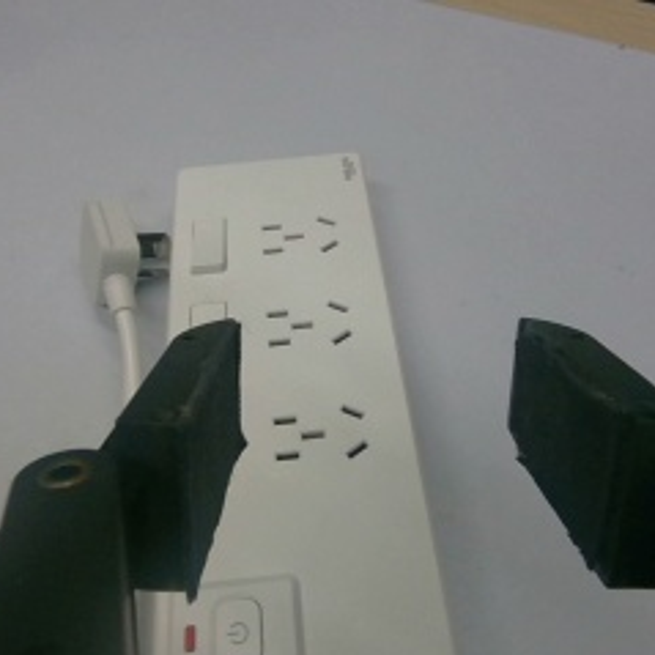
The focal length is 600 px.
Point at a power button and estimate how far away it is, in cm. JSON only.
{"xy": [239, 609], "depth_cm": 17.2}
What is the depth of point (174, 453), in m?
0.072
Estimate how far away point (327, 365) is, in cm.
21.6
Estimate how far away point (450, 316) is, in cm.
25.5
